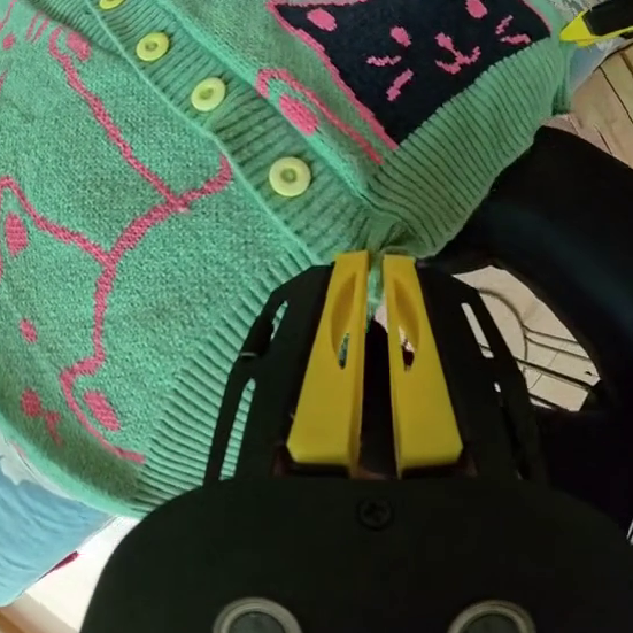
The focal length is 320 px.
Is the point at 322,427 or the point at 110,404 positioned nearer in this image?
the point at 322,427

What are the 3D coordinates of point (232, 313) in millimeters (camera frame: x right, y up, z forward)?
(-52, 1, 201)

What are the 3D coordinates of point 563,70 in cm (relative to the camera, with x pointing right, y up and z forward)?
(22.0, 22.1, 17.8)

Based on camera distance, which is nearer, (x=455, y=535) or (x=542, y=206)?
(x=455, y=535)

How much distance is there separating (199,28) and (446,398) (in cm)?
26.7

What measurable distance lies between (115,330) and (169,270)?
57 millimetres

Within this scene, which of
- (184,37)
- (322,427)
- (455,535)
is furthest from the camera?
(184,37)

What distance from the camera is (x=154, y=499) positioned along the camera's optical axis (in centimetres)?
21.9

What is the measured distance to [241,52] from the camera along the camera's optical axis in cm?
17.2

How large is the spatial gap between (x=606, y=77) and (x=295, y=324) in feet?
5.829

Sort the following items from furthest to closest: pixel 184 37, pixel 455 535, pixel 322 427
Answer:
1. pixel 184 37
2. pixel 322 427
3. pixel 455 535

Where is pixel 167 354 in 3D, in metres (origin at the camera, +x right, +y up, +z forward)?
(-0.097, -0.026, 0.202)

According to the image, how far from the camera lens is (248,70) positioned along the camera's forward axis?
17.5 cm

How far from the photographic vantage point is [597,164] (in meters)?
0.201

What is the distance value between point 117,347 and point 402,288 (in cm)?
19.1

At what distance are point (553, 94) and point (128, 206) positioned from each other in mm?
354

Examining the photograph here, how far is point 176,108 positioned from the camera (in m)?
0.179

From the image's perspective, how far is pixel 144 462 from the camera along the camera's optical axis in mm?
216

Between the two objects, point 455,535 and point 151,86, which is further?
point 151,86

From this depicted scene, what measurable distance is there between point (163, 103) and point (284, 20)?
113 millimetres

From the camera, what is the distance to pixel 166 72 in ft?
0.573

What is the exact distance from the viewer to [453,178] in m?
0.197

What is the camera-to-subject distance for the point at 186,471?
219mm
